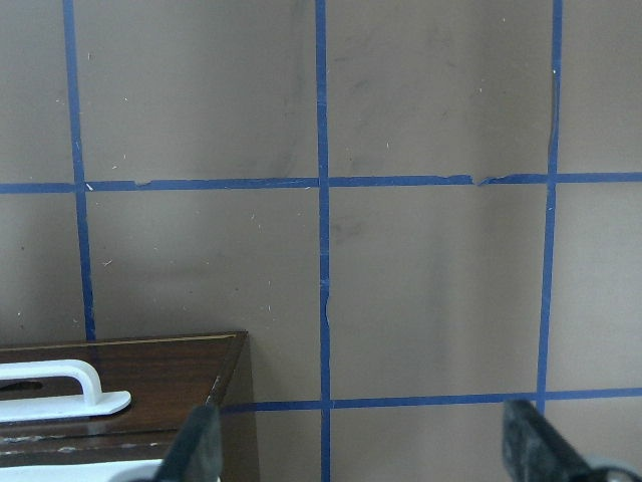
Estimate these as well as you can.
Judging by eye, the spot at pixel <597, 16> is 0.463 m from the camera.
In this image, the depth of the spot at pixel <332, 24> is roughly 0.455 m.
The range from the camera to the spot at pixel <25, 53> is 0.448 m.
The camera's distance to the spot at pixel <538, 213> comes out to 0.488 m.
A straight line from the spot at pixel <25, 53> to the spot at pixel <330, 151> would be 0.310 m long.
